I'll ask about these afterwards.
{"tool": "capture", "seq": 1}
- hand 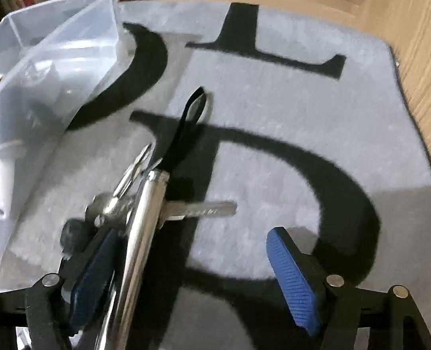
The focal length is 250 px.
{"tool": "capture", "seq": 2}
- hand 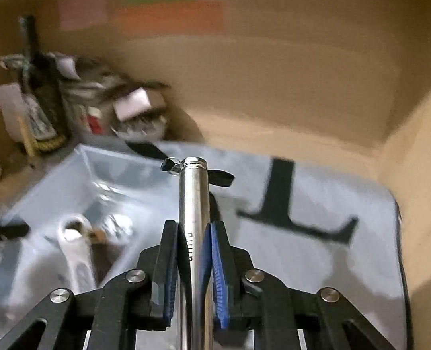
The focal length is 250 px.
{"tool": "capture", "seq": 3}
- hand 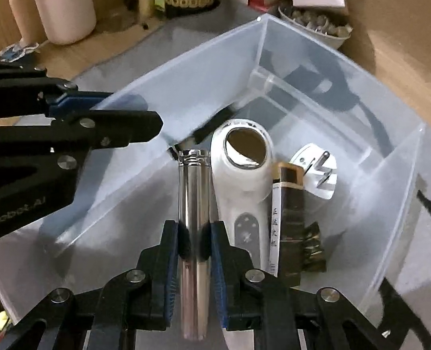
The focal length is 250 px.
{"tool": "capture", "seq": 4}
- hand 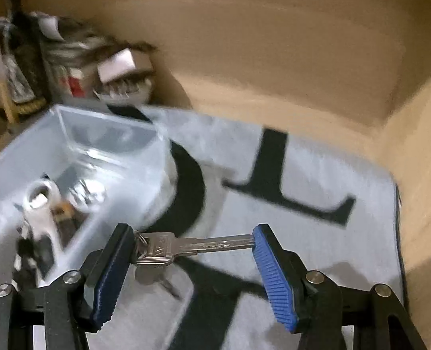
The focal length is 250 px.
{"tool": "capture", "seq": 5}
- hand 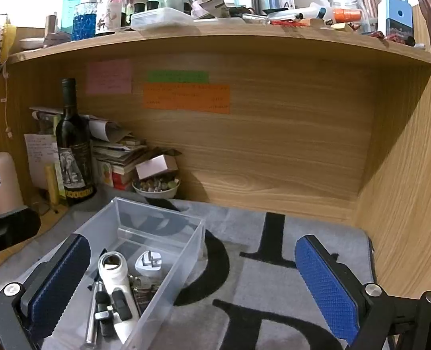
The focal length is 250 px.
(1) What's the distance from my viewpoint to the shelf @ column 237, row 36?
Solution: 10.9 inches
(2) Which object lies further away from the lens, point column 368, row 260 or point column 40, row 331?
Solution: point column 368, row 260
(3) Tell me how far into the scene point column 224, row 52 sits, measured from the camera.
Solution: 17.7 inches
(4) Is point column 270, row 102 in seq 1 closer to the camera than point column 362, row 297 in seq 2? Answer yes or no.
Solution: yes
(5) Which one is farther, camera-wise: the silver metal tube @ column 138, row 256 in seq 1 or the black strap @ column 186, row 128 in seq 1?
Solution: the black strap
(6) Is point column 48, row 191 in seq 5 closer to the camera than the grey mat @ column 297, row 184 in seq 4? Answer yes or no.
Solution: no
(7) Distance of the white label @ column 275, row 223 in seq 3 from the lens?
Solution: 5.2 inches
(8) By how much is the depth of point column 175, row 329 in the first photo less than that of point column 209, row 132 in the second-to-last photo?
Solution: 10.6 inches
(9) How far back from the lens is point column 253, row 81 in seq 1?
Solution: 8.0 inches
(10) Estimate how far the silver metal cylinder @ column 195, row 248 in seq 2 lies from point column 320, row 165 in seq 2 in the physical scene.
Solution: 16.2 inches
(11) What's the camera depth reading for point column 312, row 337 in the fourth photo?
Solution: 2.0 inches
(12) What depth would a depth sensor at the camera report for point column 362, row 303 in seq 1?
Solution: 2.5 inches
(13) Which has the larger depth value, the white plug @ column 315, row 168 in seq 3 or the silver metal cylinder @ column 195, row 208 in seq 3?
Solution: the white plug
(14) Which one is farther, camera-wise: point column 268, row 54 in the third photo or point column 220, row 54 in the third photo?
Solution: point column 268, row 54 in the third photo
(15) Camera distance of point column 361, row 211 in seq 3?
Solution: 7.1 inches
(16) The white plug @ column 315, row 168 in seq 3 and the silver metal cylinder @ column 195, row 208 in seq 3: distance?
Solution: 3.5 inches
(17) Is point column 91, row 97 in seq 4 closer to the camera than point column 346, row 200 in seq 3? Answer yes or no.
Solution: no
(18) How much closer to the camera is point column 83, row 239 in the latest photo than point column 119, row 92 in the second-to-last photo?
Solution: 10.4 inches
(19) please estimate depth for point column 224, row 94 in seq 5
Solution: 19.8 inches
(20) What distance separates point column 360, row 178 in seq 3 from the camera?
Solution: 7.7 inches
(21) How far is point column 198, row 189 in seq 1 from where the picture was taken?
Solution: 5.7 inches
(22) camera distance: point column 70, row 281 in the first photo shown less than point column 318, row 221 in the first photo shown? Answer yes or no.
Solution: yes
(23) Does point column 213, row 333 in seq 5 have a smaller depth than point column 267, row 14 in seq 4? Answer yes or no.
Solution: yes
